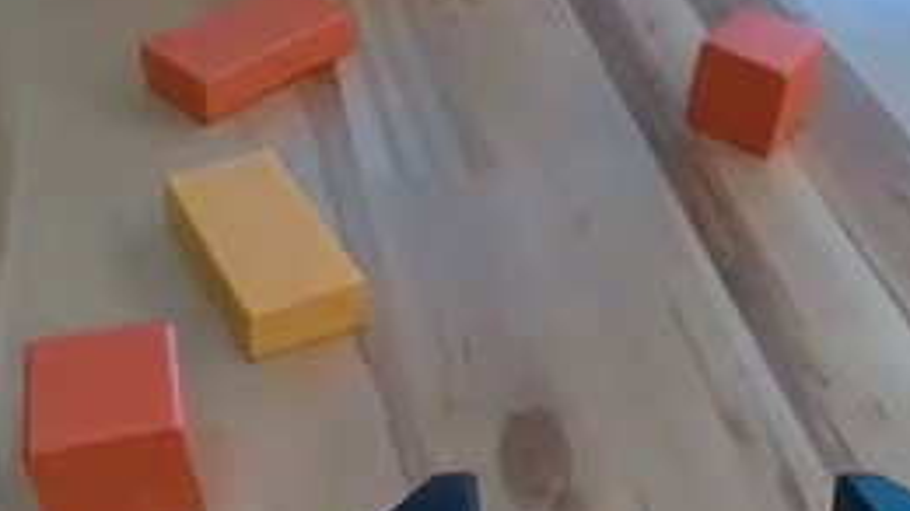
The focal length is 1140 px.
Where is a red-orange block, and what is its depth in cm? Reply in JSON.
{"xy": [253, 54], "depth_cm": 33.9}
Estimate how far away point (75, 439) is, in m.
0.212
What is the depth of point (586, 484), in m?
0.254
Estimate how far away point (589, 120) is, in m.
0.358
